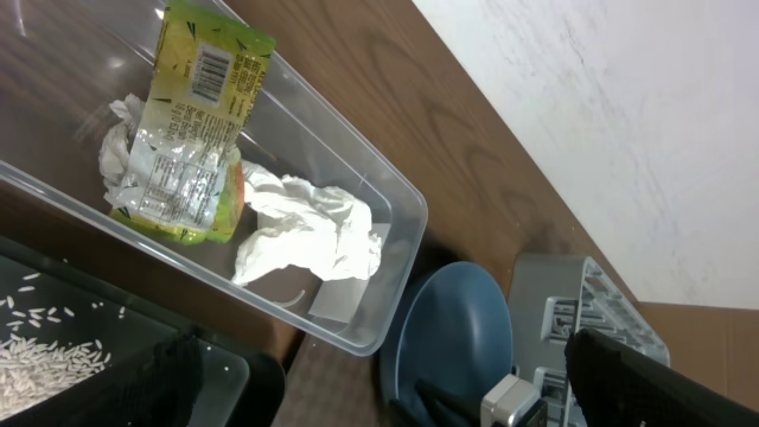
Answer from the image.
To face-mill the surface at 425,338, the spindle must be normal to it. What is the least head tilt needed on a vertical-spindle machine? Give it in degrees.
1 degree

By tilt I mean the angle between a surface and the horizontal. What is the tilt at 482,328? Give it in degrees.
62 degrees

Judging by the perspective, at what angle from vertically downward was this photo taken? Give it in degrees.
42 degrees

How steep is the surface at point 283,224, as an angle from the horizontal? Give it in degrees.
43 degrees

